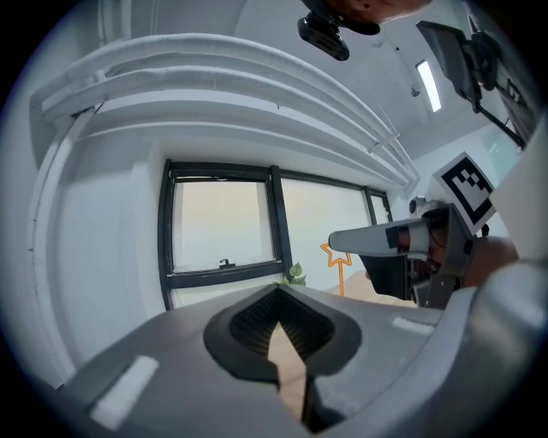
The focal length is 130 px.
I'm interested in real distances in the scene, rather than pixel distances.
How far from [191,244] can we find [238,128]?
873mm

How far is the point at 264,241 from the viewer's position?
102.3 cm

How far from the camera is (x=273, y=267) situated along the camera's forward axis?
95.0 cm

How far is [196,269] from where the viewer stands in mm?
769

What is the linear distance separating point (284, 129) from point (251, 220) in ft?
2.642

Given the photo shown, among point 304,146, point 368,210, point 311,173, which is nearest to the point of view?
point 304,146

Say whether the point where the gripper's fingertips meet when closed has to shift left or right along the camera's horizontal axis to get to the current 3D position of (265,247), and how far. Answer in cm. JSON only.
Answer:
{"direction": "left", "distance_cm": 8.5}

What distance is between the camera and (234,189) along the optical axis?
3.286 feet

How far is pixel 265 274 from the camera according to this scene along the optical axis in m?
0.915

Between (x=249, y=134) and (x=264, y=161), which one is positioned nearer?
(x=249, y=134)

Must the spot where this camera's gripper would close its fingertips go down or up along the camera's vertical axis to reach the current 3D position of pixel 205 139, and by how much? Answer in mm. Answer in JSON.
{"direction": "up", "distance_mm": 560}

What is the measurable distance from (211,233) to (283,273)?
2.043 ft

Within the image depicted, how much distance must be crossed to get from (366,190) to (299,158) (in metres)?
1.409

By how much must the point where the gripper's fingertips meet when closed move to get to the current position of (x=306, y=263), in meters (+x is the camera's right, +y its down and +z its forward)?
(0.270, 0.346, 0.984)

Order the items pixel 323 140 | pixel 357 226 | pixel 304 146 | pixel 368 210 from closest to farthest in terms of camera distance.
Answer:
pixel 304 146, pixel 323 140, pixel 357 226, pixel 368 210

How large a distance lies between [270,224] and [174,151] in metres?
0.918

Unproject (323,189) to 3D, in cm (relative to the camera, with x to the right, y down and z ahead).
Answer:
(54.8, -33.4, 138.9)

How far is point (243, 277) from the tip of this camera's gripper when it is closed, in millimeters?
854

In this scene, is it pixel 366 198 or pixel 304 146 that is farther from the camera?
pixel 366 198

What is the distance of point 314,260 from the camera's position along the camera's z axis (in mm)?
1140

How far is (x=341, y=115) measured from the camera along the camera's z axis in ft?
2.600

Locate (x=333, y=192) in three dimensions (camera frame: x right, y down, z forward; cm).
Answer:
(70.6, -32.4, 145.7)

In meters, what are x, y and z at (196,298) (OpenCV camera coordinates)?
(-0.527, 0.536, 0.715)

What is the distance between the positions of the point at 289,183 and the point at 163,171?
1.063 meters

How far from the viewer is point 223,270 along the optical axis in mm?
816

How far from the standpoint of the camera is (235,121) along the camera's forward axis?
0.782m

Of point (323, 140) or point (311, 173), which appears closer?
point (323, 140)
